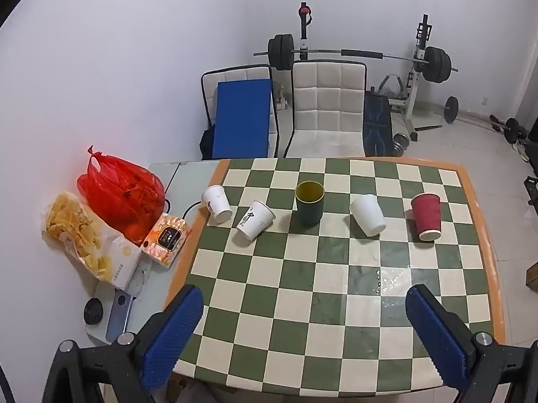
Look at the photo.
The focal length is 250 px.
Moving the barbell rack at 361,53 away from the photo's centre by pulling: which side is the puller on, right or left? Answer: right
If a crop mistakenly cut the part of the orange box at 166,239 out of the photo, which half was kept, left or right? Answer: right
From which side should air be blown at the orange box at 166,239 to move it away from the photo's middle, left or right? Answer: right
Is a small rightward camera yaw a good way to centre the plain white cup at 368,215? Answer: yes
